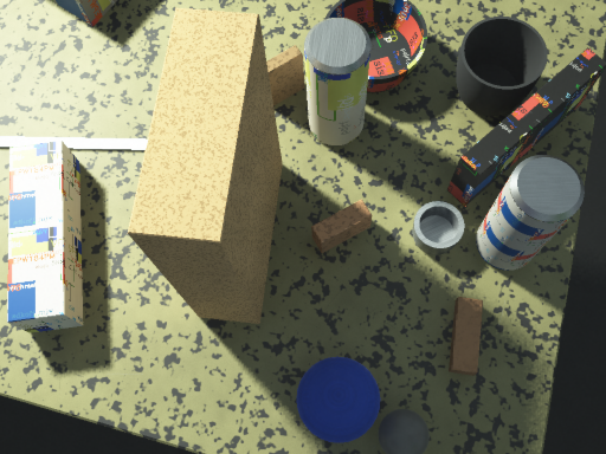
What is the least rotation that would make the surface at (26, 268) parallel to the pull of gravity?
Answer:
90 degrees
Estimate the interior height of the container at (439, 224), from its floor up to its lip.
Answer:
2 cm
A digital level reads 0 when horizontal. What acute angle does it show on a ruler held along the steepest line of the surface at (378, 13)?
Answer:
73 degrees
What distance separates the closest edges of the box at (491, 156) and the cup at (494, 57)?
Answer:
1 cm
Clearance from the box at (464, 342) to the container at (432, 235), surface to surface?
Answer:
4 cm
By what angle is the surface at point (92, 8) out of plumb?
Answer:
0 degrees
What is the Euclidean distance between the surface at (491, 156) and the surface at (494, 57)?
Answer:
15 cm
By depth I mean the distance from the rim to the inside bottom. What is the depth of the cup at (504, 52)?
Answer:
6 cm
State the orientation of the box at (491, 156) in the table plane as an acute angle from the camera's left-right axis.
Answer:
41 degrees
